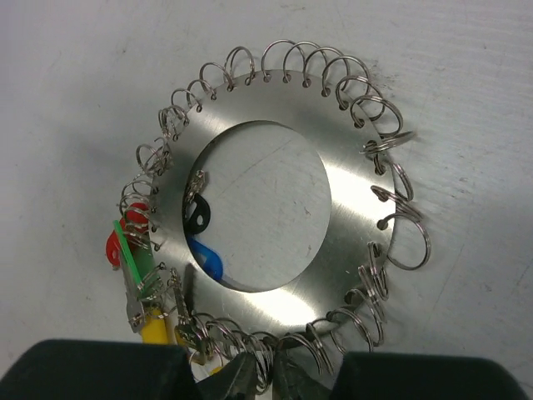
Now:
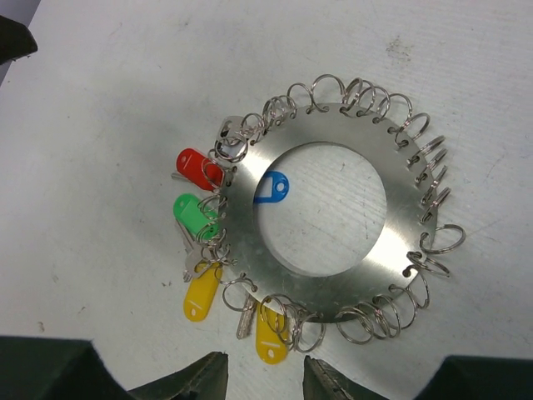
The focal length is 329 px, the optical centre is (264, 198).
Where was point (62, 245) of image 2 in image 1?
[15, 315]
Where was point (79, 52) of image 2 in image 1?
[23, 89]
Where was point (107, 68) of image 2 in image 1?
[48, 108]
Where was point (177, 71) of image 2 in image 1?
[116, 112]
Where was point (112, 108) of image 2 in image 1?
[55, 157]
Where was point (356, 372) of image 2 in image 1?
out of view
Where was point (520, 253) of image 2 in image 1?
out of view
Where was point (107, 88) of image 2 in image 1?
[49, 132]
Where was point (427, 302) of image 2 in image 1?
out of view
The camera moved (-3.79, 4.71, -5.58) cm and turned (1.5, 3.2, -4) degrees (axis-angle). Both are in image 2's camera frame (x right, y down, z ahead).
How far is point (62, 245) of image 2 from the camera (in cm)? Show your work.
Same point in image 1: (15, 315)
Lens distortion: small
Corrected for the turn = (15, 315) rotated by (-1.5, -3.2, 4) degrees = (-26, 311)
Disparity in x = -26 - 62 = -88 px
Pixels from centre = -26 - 264 = -290 px
Depth = (focal length * move right - pixels from centre * move ahead) / disparity = (329 * (-3.79) - (-290) * (-5.58)) / (-88) = (-1246.91 - 1618.2) / (-88) = -2865.11 / (-88) = 32.6 cm
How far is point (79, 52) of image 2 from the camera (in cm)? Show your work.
Same point in image 1: (23, 89)
Lens distortion: small
Corrected for the turn = (23, 89) rotated by (-1.5, -3.2, 4) degrees = (4, 76)
Disparity in x = 4 - 79 = -75 px
Pixels from centre = 4 - 264 = -260 px
Depth = (focal length * move right - pixels from centre * move ahead) / disparity = (329 * (-3.79) - (-260) * (-5.58)) / (-75) = (-1246.91 - 1450.8) / (-75) = -2697.71 / (-75) = 36.0 cm
